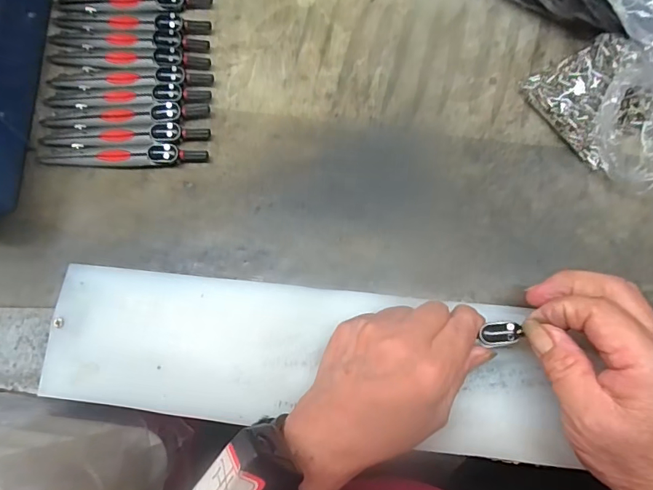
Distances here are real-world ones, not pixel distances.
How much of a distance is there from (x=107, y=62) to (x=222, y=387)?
263 millimetres

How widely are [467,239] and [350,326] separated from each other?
11.1 cm

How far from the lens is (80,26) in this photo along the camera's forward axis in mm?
375

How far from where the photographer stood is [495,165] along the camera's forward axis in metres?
0.338

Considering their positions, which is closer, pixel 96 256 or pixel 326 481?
pixel 326 481

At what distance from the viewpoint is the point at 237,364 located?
293 mm

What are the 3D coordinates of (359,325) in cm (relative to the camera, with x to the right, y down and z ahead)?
(1.7, 4.7, 26.0)

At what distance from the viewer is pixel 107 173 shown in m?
0.342

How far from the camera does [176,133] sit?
341mm

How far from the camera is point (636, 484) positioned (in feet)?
0.726

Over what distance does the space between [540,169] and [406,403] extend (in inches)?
7.66

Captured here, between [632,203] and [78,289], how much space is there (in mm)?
378

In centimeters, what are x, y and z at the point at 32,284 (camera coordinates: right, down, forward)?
(-21.4, 2.9, 32.2)

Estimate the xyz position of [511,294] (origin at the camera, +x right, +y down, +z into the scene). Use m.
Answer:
(0.118, 0.034, 0.309)

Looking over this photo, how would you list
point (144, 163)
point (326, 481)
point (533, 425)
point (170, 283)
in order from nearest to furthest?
point (326, 481)
point (533, 425)
point (170, 283)
point (144, 163)

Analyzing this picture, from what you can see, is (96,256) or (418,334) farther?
(96,256)

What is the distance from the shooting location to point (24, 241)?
1.096 ft

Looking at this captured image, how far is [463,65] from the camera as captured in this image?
1.187ft

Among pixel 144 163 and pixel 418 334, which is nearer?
pixel 418 334

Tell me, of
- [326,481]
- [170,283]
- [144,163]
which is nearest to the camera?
[326,481]

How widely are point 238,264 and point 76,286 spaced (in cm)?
11.4

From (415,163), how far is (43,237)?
0.276 m

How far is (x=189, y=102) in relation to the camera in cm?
35.0
